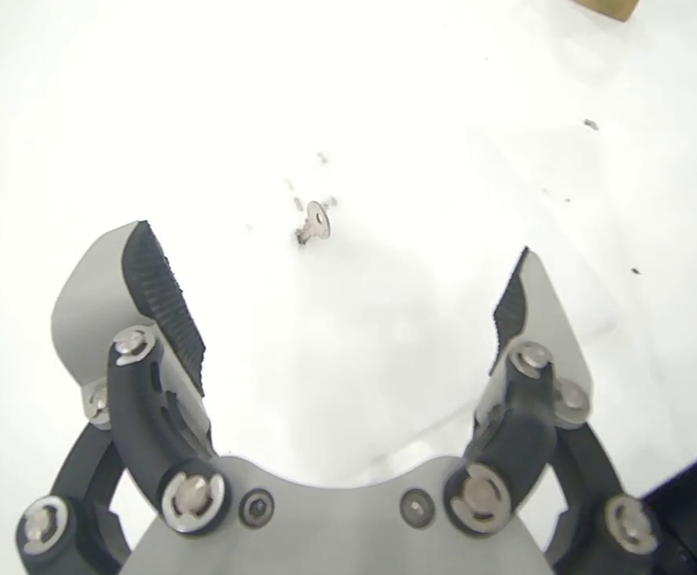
sensor-to-pixel (108, 163) distance: 24.4 centimeters.
pixel (31, 257) depth estimate: 25.3 centimeters.
estimated depth of pixel (335, 381): 19.6 centimeters.
pixel (667, 486) depth estimate: 15.8 centimeters.
pixel (80, 47) camera depth: 26.1 centimeters.
pixel (294, 394) z distance from camera: 20.1 centimeters.
lens-to-pixel (291, 0) distance: 22.0 centimeters.
